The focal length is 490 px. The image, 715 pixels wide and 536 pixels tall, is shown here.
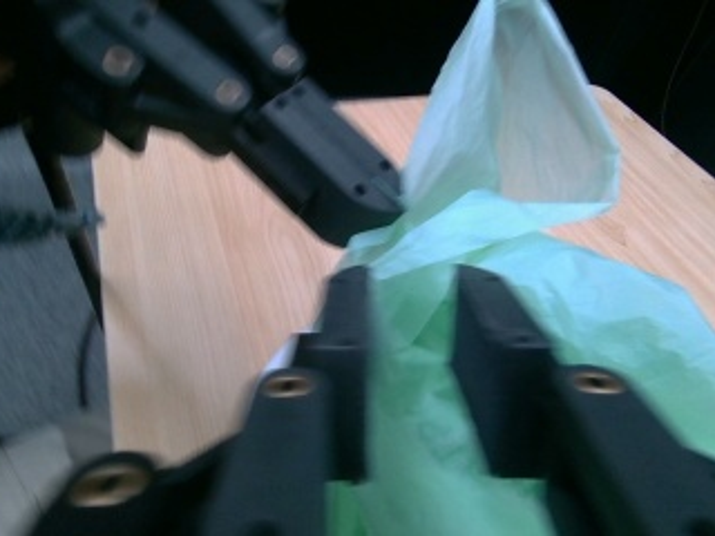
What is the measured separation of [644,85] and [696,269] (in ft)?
3.929

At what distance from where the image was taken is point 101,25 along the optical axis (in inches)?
4.11

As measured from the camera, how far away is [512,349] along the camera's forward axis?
7.4 cm

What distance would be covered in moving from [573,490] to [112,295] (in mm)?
326

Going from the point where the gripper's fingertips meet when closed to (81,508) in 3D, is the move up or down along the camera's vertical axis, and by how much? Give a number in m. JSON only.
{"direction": "down", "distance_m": 0.020}

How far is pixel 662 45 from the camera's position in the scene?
1279mm

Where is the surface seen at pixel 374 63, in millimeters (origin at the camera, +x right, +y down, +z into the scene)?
(45, -536, 1270)

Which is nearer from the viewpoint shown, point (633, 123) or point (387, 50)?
point (633, 123)

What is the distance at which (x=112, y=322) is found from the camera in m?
0.313

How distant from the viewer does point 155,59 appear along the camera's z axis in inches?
4.20

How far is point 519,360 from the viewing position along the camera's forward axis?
0.074 meters

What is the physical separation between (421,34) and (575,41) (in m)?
0.464

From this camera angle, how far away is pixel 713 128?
4.390 feet

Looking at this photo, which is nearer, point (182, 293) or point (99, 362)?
point (182, 293)

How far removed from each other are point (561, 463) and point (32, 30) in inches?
5.06

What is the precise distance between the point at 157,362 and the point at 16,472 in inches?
4.40

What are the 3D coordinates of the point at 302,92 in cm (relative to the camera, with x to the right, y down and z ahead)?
(-1.3, -4.3, 11.9)

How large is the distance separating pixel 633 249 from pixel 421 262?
0.385m

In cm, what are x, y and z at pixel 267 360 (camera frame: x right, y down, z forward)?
(-5.6, 5.8, 30.5)

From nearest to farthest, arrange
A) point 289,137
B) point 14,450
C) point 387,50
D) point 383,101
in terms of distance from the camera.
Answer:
1. point 289,137
2. point 14,450
3. point 383,101
4. point 387,50

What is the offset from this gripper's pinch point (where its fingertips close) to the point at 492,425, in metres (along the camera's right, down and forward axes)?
(0.011, 0.019, -0.034)

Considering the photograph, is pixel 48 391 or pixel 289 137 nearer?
pixel 289 137

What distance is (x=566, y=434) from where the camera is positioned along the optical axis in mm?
64

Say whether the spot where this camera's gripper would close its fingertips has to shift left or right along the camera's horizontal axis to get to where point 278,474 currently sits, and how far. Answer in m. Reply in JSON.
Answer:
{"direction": "left", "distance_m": 0.020}

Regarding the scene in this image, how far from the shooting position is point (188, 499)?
61mm

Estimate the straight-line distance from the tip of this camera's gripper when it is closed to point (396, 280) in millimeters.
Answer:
5

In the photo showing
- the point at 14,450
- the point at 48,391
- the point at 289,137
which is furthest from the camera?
the point at 48,391
